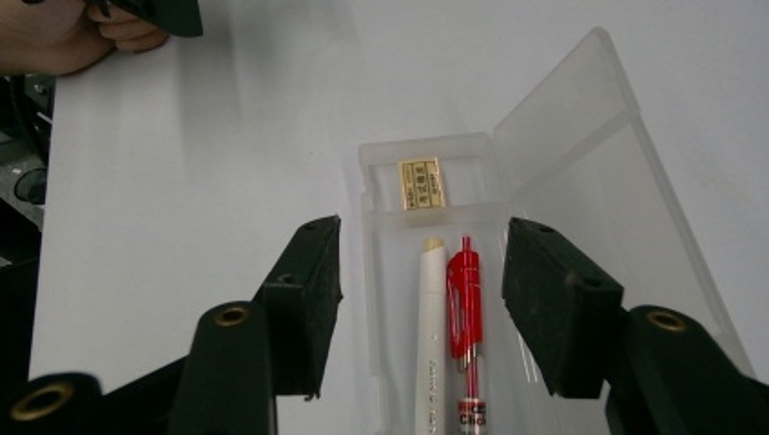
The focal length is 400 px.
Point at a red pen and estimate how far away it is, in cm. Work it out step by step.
Location: (463, 270)
Endpoints: (450, 336), (481, 334)
Size in pixels = sqrt((481 - 450)^2 + (336 - 334)^2) = 31 px
Physical size ≈ 1.4 cm
Distance from the camera = focal length * physical size / size in pixels = 400 * 1.4 / 31 = 18.1 cm
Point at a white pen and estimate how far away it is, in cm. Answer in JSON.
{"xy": [430, 339], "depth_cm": 18.1}
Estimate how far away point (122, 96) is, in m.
0.27
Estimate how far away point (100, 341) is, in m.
0.20
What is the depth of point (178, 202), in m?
0.23
